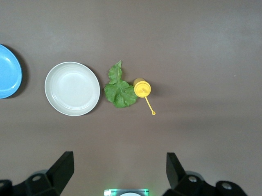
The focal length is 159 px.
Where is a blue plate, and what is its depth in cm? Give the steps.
Location: (8, 71)
Edge pixels: (11, 51), (11, 95)
Apparent size = 95 - 51 = 44 px
True size ~ 15.5 cm
Depth = focal length * true size / apparent size = 159 * 15.5 / 44 = 56.0 cm
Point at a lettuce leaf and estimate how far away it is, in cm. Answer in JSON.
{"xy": [118, 88], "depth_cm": 57.6}
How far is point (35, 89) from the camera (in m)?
0.59
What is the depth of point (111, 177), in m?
0.67
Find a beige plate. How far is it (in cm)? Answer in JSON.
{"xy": [72, 88], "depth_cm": 58.6}
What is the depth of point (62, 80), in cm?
57.9
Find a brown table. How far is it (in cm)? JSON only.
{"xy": [196, 49], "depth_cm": 56.1}
